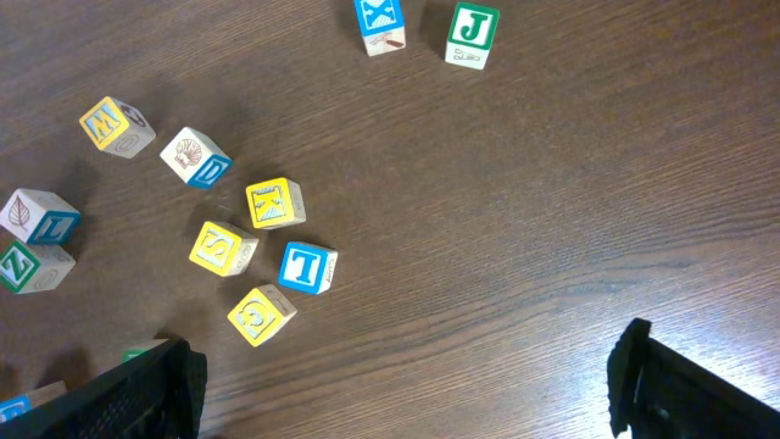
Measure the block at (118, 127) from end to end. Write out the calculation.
Physical span ~ 4.2 cm
Opposite edges: (96, 146), (138, 111)
Span in the image = sqrt((138 - 96)**2 + (146 - 111)**2) = 55 px
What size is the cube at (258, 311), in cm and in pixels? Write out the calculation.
Physical span ~ 3.2 cm
Opposite edges: (244, 297), (277, 330)
Span in the image = sqrt((277 - 244)**2 + (330 - 297)**2) = 47 px
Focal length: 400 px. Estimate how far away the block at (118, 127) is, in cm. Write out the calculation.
Depth = focal length * physical span / span in the image = 400 * 4.2 / 55 = 30.5 cm
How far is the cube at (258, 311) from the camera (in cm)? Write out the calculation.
Depth = focal length * physical span / span in the image = 400 * 3.2 / 47 = 27.2 cm
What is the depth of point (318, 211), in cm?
30.5
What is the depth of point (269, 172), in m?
0.31
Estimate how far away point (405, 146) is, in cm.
30.2
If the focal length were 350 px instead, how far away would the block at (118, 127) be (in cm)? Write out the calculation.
Depth = focal length * physical span / span in the image = 350 * 4.2 / 55 = 26.7 cm
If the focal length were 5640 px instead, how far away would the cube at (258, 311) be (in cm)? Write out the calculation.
Depth = focal length * physical span / span in the image = 5640 * 3.2 / 47 = 384.0 cm
